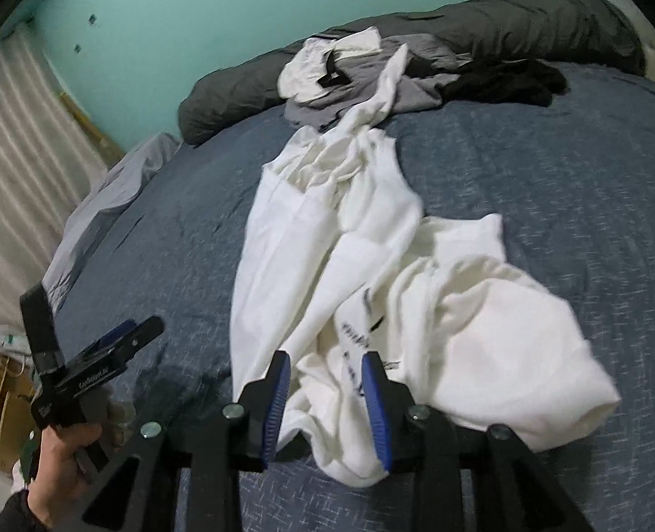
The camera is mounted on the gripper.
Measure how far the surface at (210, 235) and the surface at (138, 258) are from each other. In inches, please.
10.0 inches
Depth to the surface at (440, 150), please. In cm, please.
32.1 centimeters
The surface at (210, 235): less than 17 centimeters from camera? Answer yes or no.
no
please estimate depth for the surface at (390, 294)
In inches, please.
6.4 inches
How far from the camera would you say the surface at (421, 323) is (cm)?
14.9 centimeters
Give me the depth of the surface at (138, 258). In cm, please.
50.8 centimeters
